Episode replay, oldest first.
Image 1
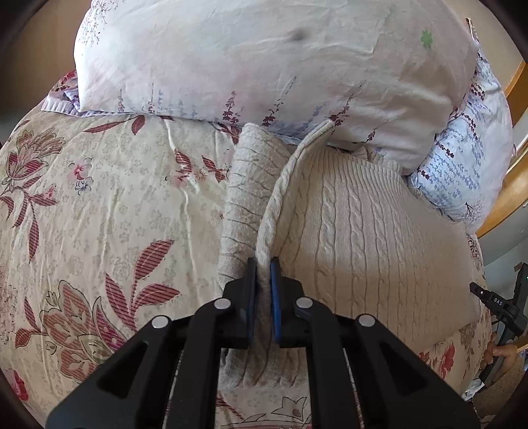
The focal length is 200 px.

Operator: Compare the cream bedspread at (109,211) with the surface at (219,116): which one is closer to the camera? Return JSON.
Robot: {"estimate": "cream bedspread at (109,211)"}
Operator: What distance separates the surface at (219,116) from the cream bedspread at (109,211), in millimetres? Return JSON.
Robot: {"estimate_mm": 128}
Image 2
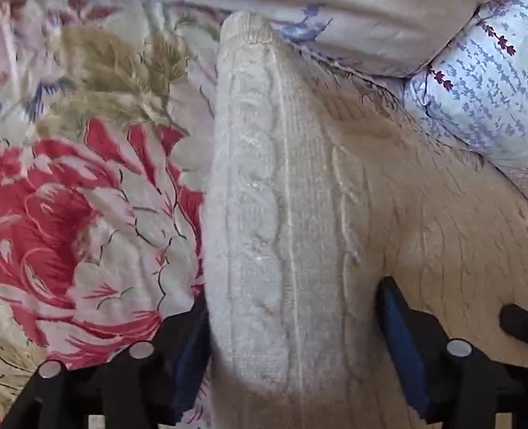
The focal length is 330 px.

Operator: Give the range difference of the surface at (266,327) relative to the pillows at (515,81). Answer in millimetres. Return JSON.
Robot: {"estimate_mm": -114}
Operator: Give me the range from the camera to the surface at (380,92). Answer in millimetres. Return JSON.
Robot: {"estimate_mm": 231}
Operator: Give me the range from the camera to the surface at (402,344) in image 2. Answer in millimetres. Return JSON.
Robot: {"estimate_mm": 83}
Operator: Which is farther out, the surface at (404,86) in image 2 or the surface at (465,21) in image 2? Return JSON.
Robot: {"estimate": "surface at (404,86) in image 2"}
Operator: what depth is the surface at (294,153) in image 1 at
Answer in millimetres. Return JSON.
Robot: {"estimate_mm": 156}
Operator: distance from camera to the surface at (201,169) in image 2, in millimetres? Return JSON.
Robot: {"estimate_mm": 140}
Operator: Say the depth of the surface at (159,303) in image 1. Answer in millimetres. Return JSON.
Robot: {"estimate_mm": 104}
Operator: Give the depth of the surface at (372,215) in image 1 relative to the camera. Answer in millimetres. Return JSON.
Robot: {"estimate_mm": 166}
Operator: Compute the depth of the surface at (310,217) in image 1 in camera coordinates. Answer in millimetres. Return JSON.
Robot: {"estimate_mm": 147}
